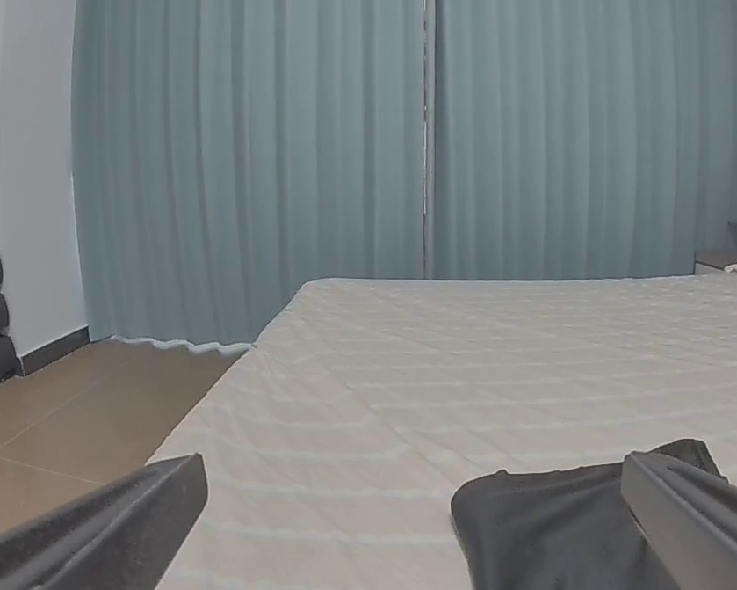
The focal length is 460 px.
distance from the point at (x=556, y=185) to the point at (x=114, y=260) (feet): 7
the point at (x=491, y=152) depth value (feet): 6
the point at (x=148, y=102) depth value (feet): 6
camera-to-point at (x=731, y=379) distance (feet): 2
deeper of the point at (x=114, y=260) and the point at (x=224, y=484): point at (x=114, y=260)
